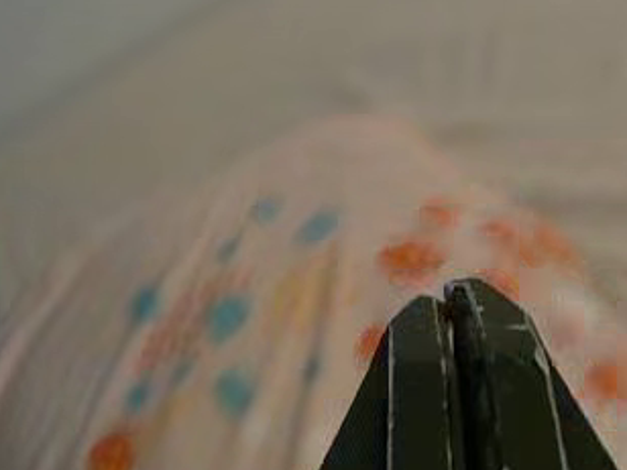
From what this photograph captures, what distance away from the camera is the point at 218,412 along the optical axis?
37.8cm

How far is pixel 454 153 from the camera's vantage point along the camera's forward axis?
62.0 centimetres

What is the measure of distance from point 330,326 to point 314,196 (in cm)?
10.6

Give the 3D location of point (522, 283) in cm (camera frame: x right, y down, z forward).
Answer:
(10.0, 2.3, 38.9)

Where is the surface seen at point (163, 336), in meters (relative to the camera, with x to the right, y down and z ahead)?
(-0.075, 0.052, 0.432)

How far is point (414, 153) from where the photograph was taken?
518 mm

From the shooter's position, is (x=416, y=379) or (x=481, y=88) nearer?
(x=416, y=379)

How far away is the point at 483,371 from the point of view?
0.079 metres

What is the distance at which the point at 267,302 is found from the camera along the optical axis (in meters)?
0.417

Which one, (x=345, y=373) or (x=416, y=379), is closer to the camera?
(x=416, y=379)

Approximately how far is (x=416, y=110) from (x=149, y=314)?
1.031ft

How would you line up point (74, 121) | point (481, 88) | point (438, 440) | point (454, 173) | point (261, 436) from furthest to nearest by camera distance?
point (74, 121) > point (481, 88) > point (454, 173) > point (261, 436) > point (438, 440)

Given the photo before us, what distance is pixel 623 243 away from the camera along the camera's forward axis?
1.715 ft

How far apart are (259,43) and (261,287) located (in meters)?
0.458

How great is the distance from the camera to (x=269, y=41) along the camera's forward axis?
2.707 feet

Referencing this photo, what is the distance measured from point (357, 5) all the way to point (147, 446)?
1.800ft

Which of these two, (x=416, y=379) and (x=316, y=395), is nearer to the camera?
(x=416, y=379)

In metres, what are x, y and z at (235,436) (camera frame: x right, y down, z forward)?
(-0.034, 0.088, 0.366)

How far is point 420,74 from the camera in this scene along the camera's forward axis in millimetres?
707

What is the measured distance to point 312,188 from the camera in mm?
484

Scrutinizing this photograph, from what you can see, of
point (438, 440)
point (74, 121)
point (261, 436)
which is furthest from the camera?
point (74, 121)

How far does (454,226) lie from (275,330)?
10.8 centimetres

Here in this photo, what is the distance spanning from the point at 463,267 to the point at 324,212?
0.307ft
